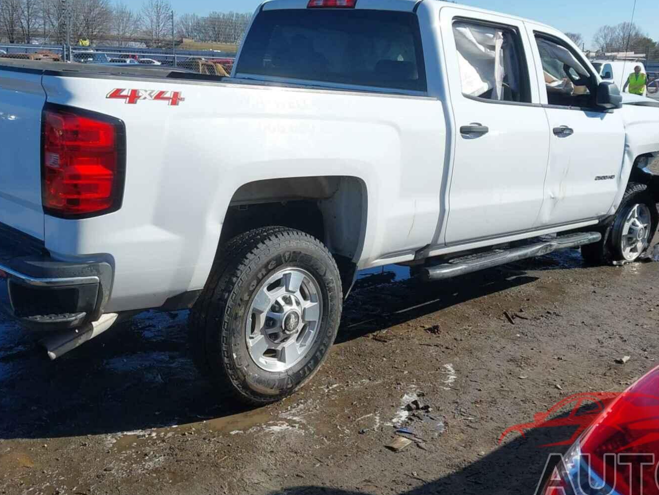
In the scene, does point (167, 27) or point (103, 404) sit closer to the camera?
point (103, 404)

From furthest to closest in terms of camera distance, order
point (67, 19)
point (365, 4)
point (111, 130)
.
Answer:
point (67, 19) → point (365, 4) → point (111, 130)

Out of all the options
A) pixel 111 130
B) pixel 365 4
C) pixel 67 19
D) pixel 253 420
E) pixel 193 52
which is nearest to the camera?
pixel 111 130

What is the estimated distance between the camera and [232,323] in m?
3.60

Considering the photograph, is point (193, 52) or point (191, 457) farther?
point (193, 52)

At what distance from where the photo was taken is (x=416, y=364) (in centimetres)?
466

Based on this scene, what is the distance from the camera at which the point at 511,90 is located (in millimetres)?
5343

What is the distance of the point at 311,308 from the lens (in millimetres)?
4011

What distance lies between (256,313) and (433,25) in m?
2.18

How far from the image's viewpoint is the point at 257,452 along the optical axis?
140 inches

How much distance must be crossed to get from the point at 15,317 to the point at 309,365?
1.59m

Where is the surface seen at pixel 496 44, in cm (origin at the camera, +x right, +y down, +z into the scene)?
(116, -141, 523)

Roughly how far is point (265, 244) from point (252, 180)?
33 cm

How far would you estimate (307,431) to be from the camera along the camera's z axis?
3777mm

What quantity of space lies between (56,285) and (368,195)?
5.81 feet

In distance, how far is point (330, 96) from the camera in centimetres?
384

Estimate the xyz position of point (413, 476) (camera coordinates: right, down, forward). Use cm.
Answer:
(37, 101, 341)

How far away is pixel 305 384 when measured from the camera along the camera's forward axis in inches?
169

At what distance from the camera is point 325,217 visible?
432cm

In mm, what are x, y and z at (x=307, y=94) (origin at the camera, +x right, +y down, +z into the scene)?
(-108, -764, 3737)

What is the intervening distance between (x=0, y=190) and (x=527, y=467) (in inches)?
106

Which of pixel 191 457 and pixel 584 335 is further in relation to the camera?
pixel 584 335

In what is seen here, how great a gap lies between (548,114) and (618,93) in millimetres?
889
